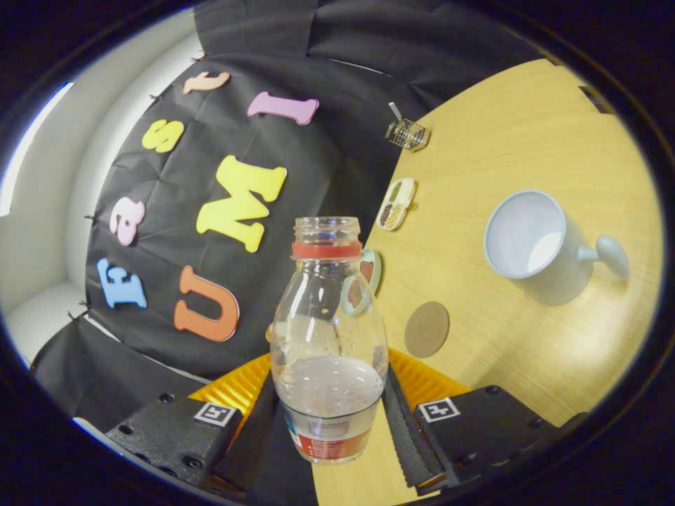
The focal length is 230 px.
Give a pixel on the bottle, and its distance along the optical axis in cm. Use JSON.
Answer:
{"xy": [330, 337], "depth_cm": 9.0}

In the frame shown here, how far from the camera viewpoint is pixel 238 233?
0.791 m

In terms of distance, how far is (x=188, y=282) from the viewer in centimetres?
78.0

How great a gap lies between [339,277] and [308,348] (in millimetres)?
38

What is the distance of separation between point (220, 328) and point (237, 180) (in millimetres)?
675

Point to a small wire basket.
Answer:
(408, 133)

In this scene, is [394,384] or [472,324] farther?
[472,324]

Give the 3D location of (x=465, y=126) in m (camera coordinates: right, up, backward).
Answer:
(0.337, 0.381, -0.441)

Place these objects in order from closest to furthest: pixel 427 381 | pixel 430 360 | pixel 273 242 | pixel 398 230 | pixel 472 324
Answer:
pixel 427 381, pixel 472 324, pixel 430 360, pixel 398 230, pixel 273 242

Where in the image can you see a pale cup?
(538,242)

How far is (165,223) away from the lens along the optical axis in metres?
0.756

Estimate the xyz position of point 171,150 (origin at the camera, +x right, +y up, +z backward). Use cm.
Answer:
(-72.9, 54.4, -73.1)

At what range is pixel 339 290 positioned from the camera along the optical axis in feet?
0.312

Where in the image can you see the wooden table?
[517, 140]

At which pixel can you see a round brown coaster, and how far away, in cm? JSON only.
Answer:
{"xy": [426, 329], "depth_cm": 31.9}

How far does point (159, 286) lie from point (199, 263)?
0.253 metres

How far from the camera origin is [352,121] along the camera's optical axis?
2.625ft

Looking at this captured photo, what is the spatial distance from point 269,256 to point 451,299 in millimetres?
652

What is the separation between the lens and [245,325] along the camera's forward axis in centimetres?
81.1

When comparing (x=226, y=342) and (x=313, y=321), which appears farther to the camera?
(x=226, y=342)

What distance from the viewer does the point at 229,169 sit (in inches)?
30.40

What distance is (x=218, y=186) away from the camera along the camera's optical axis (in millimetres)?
773
